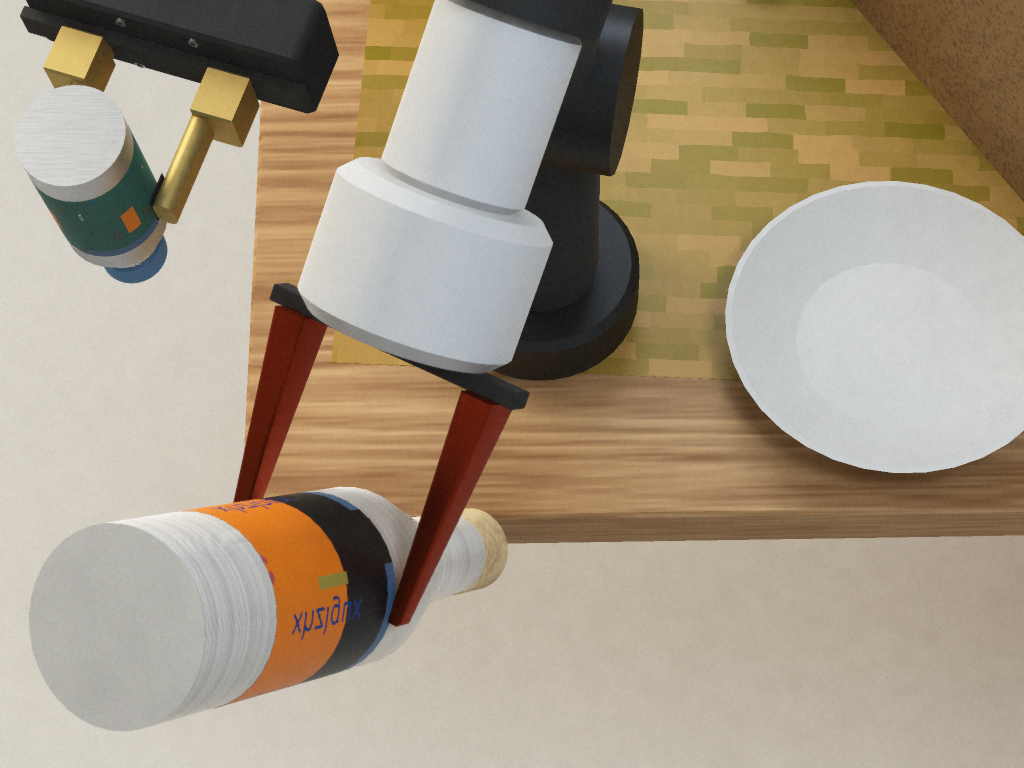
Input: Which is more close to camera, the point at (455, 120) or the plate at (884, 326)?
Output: the point at (455, 120)
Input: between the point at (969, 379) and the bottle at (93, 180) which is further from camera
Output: the point at (969, 379)
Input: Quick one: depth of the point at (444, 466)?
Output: ~0.82 meters
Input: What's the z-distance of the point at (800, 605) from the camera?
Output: ~2.17 meters
